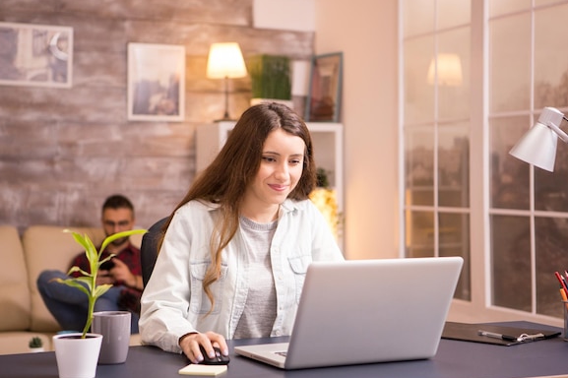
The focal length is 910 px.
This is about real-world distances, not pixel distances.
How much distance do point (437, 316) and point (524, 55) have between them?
2551mm

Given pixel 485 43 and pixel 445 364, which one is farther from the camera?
pixel 485 43

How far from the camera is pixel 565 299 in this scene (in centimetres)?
223

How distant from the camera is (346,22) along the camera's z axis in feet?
18.1

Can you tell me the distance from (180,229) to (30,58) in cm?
304

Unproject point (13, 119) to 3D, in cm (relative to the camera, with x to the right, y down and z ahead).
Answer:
(-150, -38, 504)

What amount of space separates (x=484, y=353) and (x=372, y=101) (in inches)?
135

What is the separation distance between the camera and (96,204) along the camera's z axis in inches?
206

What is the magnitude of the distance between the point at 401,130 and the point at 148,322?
123 inches

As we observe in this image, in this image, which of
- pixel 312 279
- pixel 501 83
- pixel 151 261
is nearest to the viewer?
pixel 312 279

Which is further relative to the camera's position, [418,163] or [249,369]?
[418,163]

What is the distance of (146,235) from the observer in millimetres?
2476

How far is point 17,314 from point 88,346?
3034mm

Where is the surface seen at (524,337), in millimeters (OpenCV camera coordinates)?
(571, 352, 2182)

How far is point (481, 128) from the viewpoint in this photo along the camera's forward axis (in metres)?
4.44

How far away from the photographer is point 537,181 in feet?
13.6

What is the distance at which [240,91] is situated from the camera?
564 cm

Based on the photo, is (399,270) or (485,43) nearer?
(399,270)

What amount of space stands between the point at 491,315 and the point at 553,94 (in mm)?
1101

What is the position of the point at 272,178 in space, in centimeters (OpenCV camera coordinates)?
(-3, -3, 236)

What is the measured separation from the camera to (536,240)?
13.6 ft

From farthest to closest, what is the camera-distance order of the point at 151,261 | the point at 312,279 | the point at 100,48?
1. the point at 100,48
2. the point at 151,261
3. the point at 312,279

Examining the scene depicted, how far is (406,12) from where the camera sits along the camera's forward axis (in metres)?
5.04
